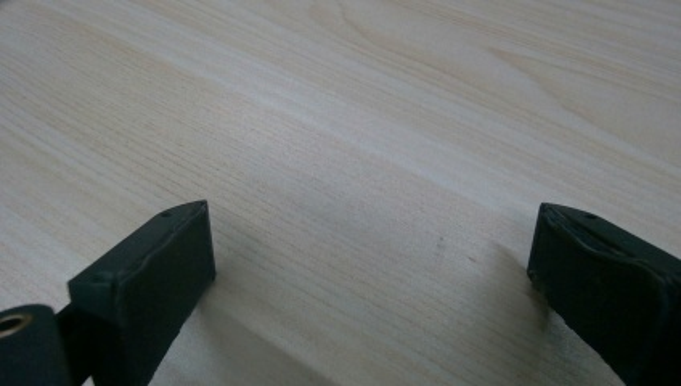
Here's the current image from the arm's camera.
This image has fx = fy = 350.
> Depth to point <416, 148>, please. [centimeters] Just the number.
11.8
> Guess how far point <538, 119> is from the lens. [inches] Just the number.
4.9
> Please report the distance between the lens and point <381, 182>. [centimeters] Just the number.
11.2
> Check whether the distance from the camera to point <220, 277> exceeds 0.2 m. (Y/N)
N
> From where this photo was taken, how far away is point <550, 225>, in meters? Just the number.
0.077
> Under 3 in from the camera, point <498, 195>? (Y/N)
N
